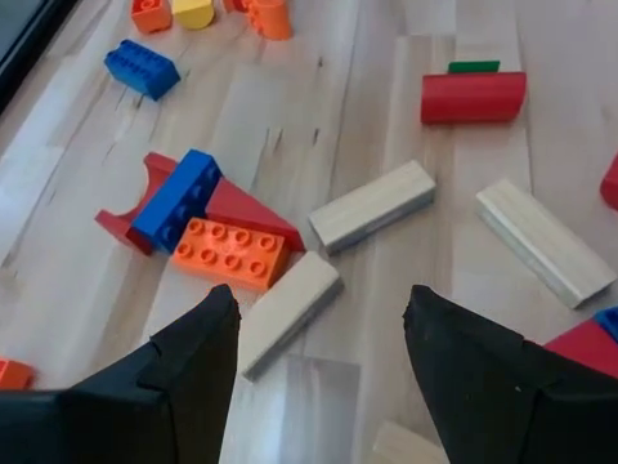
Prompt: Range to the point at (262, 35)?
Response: 373 millimeters

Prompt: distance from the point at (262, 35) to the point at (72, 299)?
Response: 271 millimeters

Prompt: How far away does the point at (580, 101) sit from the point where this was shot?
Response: 284 millimeters

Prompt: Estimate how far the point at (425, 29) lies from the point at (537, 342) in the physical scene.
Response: 255 millimeters

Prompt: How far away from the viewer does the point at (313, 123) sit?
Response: 311 millimeters

